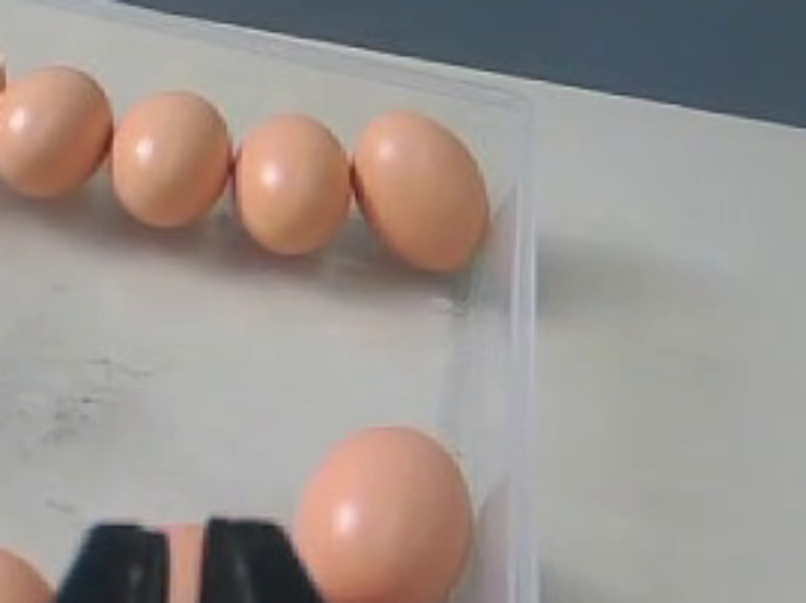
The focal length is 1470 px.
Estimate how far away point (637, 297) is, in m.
0.523
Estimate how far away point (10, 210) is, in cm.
51.8
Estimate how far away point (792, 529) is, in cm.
42.5
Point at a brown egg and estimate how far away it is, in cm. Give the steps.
Location: (419, 177)
Edges: (374, 119), (469, 261)
Size in pixels = √((469 − 374)² + (261 − 119)²) = 171 px
Physical size ≈ 5.7 cm
Depth = focal length × physical size ÷ size in pixels = 1470 × 5.7 ÷ 171 = 49.0 cm
